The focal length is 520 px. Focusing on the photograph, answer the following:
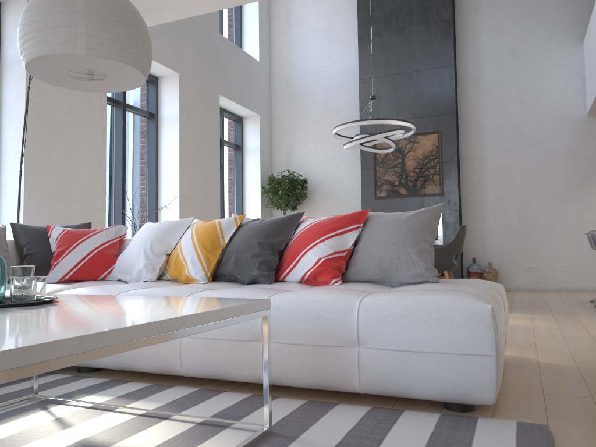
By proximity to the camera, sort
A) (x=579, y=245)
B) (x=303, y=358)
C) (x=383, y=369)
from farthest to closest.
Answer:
(x=579, y=245), (x=303, y=358), (x=383, y=369)

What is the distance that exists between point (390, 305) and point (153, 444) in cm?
95

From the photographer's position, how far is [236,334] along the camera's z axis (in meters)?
2.18

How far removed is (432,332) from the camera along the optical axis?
187 centimetres

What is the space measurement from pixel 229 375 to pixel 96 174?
12.8 ft

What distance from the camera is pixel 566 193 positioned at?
7412 mm

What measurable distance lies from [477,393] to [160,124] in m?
6.00

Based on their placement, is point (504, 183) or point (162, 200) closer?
point (162, 200)

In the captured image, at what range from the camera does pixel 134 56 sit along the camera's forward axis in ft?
7.75

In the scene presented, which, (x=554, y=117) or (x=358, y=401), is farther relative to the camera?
(x=554, y=117)

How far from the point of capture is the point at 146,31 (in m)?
2.45

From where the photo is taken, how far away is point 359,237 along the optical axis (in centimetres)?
279

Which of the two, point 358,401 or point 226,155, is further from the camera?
point 226,155

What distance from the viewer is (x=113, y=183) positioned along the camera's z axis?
6301mm

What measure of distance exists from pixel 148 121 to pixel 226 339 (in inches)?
212

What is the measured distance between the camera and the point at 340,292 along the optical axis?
218cm

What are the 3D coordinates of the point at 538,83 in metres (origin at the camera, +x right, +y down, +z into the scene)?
(3.56, -2.07, 7.63)

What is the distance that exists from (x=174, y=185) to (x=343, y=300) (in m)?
5.12

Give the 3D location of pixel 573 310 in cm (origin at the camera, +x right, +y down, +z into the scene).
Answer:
(270, 85, 506)

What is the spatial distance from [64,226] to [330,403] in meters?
2.52

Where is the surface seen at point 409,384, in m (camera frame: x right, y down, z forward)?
(0.41, 0.59, 1.90)

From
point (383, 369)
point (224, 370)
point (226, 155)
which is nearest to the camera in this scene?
point (383, 369)

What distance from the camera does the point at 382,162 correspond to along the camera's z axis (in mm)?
8162
